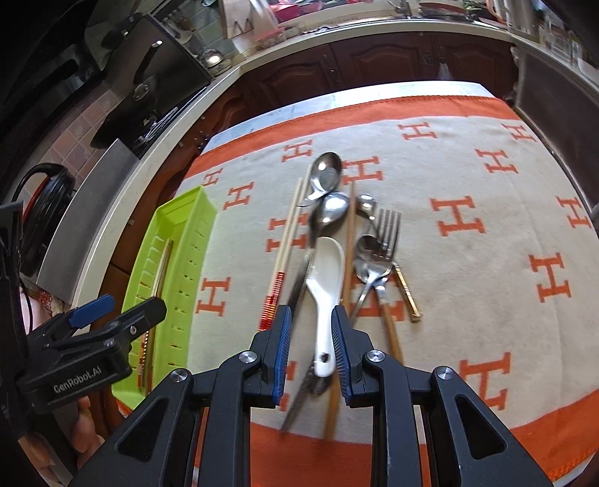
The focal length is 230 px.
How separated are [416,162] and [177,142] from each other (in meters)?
0.54

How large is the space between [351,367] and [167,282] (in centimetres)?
30.9

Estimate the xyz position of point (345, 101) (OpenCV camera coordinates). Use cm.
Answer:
(8.6, -27.8, 37.8)

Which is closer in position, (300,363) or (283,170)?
(300,363)

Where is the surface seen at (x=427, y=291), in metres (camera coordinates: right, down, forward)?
(0.102, 0.037, 0.160)

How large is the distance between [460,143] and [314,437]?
13.92 inches

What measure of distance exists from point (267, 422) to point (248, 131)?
0.51 m

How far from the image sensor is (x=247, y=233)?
0.27m

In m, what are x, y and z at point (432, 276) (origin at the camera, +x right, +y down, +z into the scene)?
(0.108, 0.025, 0.164)

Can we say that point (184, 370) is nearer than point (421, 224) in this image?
Yes

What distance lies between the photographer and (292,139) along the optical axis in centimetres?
35.4

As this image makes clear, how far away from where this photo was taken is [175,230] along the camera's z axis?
35.5cm

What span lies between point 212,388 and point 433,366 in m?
0.15

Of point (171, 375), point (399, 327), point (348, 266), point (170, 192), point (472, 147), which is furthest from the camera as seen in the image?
point (170, 192)

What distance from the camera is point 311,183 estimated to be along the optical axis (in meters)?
0.27

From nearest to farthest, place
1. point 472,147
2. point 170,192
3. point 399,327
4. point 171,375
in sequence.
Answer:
point 171,375, point 399,327, point 472,147, point 170,192

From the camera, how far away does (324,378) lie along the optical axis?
155 mm

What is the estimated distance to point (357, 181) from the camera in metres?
0.25

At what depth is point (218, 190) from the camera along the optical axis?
358 mm

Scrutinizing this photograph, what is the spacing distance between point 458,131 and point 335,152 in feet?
0.59

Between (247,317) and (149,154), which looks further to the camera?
(149,154)

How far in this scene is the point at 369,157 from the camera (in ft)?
0.86

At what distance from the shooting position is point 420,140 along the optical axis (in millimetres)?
247
